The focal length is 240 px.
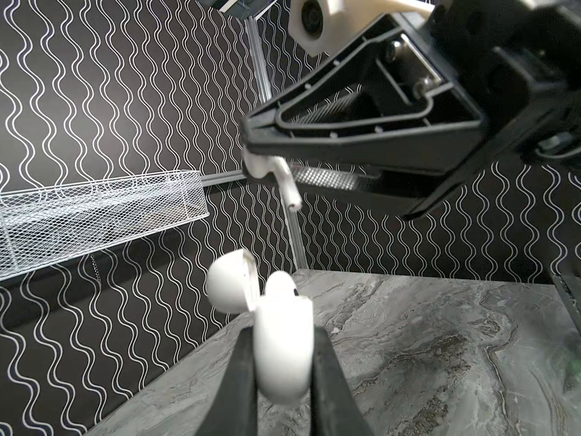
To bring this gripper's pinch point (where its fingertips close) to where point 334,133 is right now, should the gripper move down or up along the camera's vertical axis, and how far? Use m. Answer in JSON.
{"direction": "up", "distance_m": 0.074}

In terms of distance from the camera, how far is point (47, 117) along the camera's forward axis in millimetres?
475

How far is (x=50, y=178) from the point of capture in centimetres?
47.4

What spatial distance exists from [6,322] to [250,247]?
0.568 meters

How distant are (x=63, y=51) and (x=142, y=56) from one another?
170mm

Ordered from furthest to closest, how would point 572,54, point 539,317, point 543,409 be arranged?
point 539,317
point 543,409
point 572,54

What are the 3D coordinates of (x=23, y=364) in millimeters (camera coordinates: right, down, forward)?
(-470, 242, 436)

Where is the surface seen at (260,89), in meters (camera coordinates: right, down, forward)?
(-0.122, -0.487, 0.955)

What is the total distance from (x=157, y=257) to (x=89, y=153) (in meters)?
0.268

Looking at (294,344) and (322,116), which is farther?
(322,116)

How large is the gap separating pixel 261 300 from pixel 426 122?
7.7cm

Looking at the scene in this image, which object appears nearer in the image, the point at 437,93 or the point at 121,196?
the point at 437,93

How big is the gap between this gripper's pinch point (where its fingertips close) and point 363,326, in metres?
0.541

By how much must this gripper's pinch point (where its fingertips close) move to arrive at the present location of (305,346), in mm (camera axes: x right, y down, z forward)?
(7, -10, -21)

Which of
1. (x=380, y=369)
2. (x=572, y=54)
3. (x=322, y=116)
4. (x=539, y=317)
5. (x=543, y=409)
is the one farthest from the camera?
(x=539, y=317)

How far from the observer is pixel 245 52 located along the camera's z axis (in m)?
0.912

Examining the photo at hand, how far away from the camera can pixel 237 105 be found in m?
0.869

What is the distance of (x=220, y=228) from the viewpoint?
778 mm

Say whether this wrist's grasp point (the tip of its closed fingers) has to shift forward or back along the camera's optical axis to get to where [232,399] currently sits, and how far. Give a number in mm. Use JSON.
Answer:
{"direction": "back", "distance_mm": 30}

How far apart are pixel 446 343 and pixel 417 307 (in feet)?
0.406

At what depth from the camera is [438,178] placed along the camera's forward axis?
0.331ft

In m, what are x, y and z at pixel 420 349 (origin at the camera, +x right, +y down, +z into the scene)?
(0.243, 0.229, 0.472)

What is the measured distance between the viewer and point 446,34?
89 millimetres

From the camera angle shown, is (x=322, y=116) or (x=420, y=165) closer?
(x=420, y=165)

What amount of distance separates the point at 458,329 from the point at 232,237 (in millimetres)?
630

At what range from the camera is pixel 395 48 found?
0.304 feet

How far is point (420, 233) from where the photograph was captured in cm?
74.3
